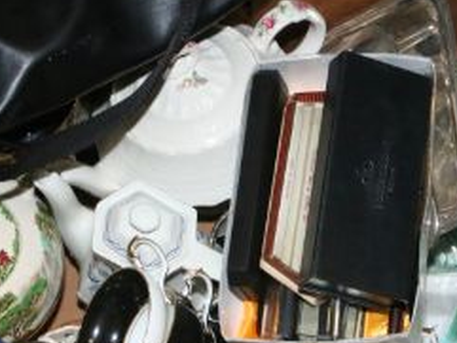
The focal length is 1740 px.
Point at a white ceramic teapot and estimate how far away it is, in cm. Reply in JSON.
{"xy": [198, 112], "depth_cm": 127.4}
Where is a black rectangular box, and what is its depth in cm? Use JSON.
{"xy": [368, 184], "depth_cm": 117.1}
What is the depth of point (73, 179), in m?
1.284
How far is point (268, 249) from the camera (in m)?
1.188
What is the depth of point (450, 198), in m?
1.272
